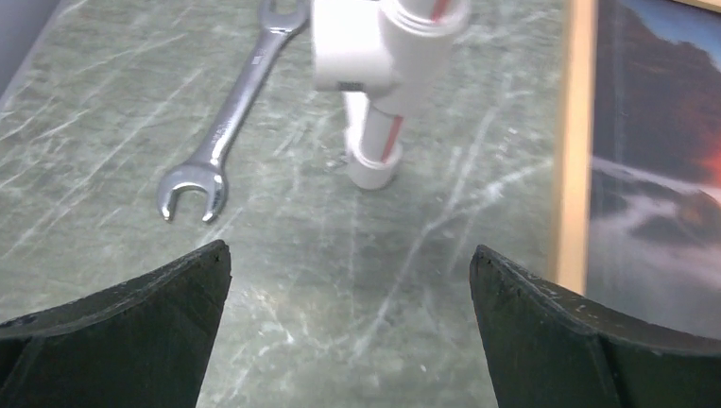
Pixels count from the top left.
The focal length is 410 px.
<question>Given the spot at (170,274) and the spot at (606,101), return the one farther from the camera.</question>
<answer>The spot at (606,101)</answer>
<question>Estimate how far the spot at (339,387) lies from the spot at (438,133) in the physical scene. Report lengths in centimeters.</question>
<answer>Approx. 21 cm</answer>
<question>Compute the depth difference, the spot at (438,133) minus the spot at (98,249). Report lengths in centimeters.</question>
<answer>Approx. 5 cm</answer>
<question>distance the spot at (606,101) and the spot at (98,249)
Report lengths in centimeters.</question>
<answer>Approx. 43 cm</answer>
<question>The spot at (339,387) is how far from the camera, in centimeters?</question>
<answer>Approx. 27 cm</answer>
<question>What's the camera depth reading for the spot at (538,33), in centimeters?</question>
<answer>Approx. 39 cm</answer>
<question>How far away from the viewer does the spot at (533,291) sit, in centimeters?</question>
<answer>Approx. 10 cm</answer>
